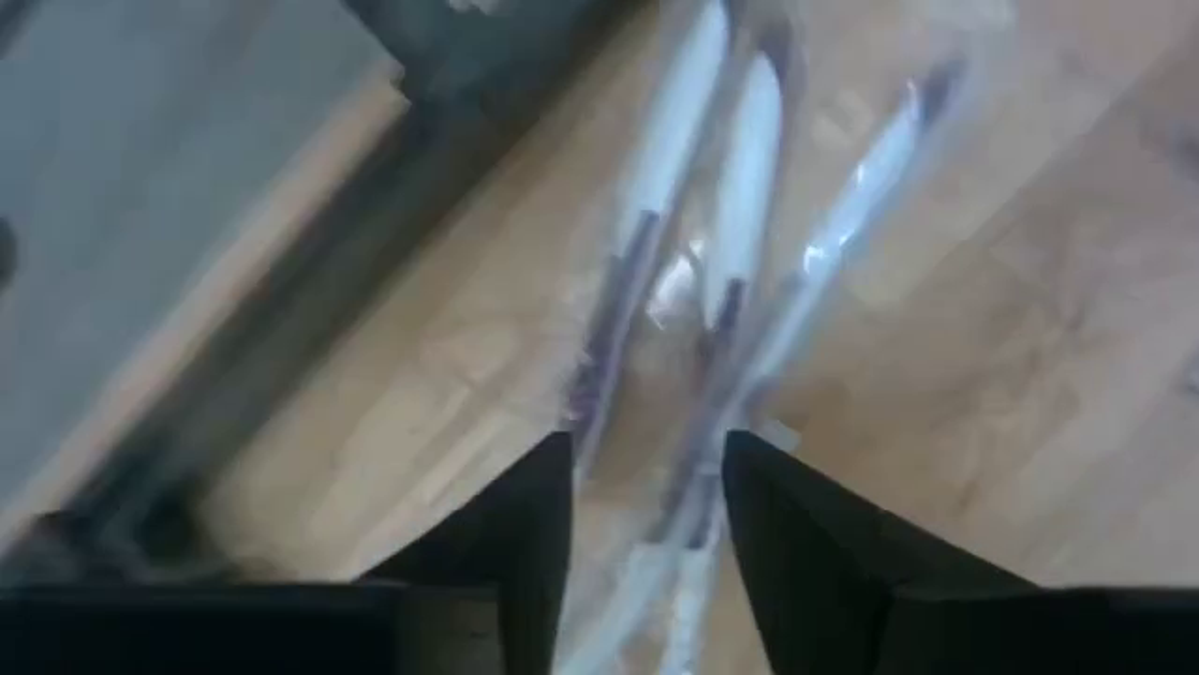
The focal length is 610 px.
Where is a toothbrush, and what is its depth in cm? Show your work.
Pixel: (656, 177)
Edge pixels: (614, 230), (659, 245)
Span in pixels = √((659 − 614)² + (245 − 230)²) = 47 px
Real span ≈ 1.1 cm
Depth = focal length × real span / span in pixels = 610 × 1.1 / 47 = 14.3 cm
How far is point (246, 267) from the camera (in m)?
0.150
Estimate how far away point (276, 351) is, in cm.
15.5
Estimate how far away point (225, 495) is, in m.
0.166
